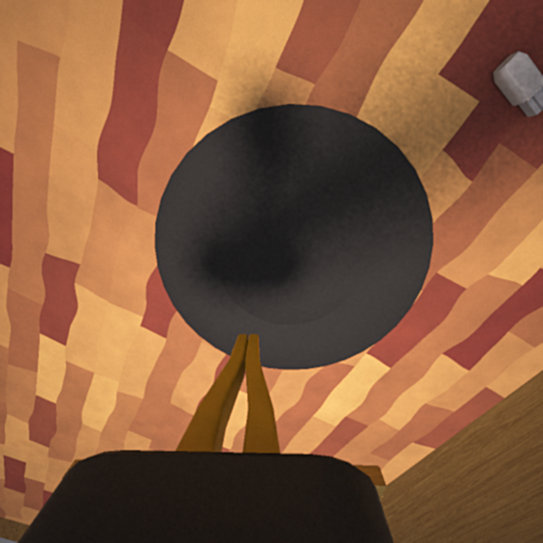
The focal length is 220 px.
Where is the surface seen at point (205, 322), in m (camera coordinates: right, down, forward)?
(-0.075, 0.058, 0.254)

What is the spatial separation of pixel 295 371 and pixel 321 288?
127 millimetres

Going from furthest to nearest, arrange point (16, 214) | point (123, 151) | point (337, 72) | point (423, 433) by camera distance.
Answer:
point (423, 433), point (16, 214), point (123, 151), point (337, 72)

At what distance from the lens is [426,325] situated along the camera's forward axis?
255mm

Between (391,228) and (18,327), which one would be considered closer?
(391,228)

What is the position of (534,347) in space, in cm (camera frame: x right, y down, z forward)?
(30.2, 8.7, 25.7)

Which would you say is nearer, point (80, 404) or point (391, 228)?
point (391, 228)

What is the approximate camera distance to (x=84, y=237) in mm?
239

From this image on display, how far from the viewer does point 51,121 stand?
19.9 centimetres

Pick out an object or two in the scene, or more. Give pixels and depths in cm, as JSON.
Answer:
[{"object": "plug", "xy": [521, 82], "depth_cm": 16.0}, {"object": "plate", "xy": [294, 236], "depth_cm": 22.1}]

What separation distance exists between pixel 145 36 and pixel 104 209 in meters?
0.15

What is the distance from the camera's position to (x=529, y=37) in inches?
6.30

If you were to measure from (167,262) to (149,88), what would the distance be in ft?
0.48

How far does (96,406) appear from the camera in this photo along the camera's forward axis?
0.34 m

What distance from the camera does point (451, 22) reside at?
160 millimetres

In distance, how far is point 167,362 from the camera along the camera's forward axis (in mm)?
300

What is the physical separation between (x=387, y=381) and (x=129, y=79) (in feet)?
1.36

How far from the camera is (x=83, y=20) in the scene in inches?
6.74
